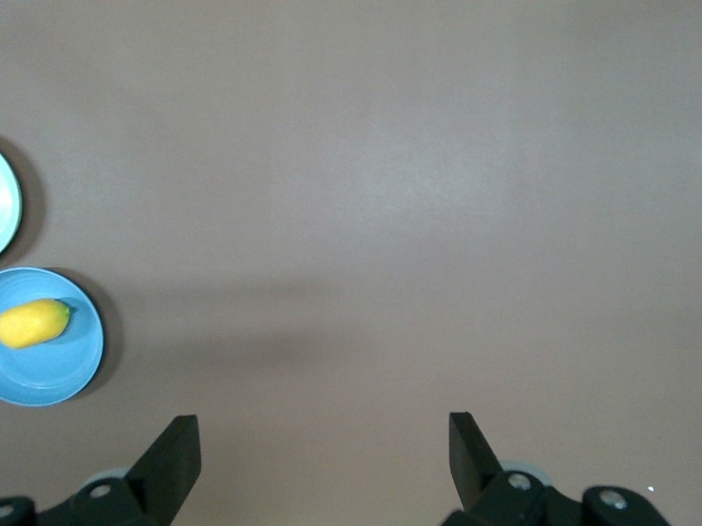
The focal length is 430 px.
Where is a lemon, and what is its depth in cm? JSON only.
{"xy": [30, 323], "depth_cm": 54.5}
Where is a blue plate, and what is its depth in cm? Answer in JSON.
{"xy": [45, 373], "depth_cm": 61.3}
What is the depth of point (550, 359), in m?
0.63
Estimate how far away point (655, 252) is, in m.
0.61
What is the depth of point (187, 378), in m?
0.62
